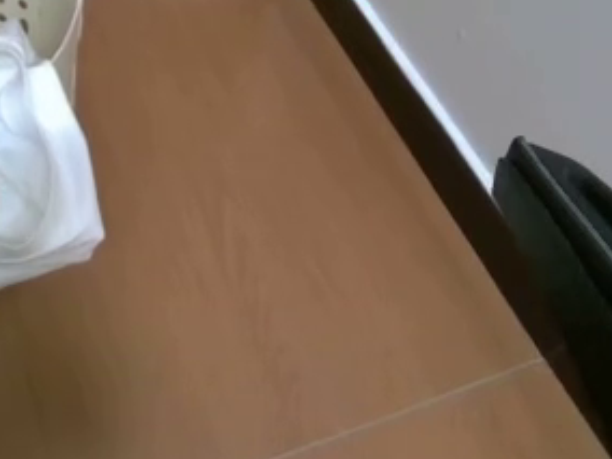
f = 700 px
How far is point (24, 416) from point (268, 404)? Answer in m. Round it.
0.27 m
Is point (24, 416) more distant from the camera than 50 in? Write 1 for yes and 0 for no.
0
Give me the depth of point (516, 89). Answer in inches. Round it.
32 in
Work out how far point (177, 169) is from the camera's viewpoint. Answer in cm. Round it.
94 cm
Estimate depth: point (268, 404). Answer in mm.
799 mm
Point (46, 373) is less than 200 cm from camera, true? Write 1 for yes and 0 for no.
1
